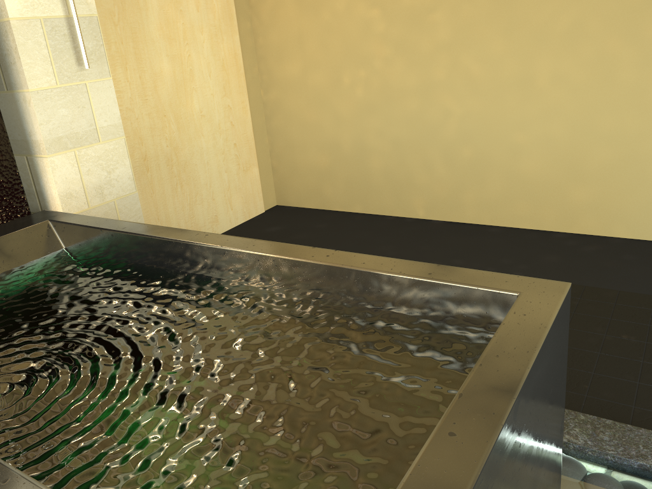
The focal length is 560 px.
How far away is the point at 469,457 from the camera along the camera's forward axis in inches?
32.7

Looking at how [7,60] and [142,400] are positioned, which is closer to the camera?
[142,400]

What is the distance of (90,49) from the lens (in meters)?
2.83

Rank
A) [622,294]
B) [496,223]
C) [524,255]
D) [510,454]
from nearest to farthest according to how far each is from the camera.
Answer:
[510,454], [622,294], [524,255], [496,223]

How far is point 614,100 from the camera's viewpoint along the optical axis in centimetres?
318

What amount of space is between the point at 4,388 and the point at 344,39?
3.24 meters

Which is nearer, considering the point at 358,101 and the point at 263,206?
the point at 358,101

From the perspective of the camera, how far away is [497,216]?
3.78 metres

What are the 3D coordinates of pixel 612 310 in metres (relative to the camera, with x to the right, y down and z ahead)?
(1.34, 0.35, 2.63)

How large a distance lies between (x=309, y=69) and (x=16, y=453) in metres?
3.50

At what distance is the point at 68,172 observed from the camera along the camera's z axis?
2.80 metres

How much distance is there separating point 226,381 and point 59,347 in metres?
0.55

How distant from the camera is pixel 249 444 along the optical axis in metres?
1.07

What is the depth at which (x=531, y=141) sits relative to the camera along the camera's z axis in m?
3.49

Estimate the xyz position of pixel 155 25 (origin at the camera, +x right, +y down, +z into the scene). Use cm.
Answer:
(-107, -132, 355)

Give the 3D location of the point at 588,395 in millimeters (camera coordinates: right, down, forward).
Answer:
(965, 589, 2080)

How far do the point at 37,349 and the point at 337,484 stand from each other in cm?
97

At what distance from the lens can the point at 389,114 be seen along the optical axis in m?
3.95

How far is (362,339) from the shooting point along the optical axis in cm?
140

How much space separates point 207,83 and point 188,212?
921mm

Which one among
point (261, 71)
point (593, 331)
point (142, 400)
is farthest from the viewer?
point (261, 71)

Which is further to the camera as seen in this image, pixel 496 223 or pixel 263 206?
pixel 263 206

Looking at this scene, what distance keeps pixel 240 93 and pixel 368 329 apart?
322 cm
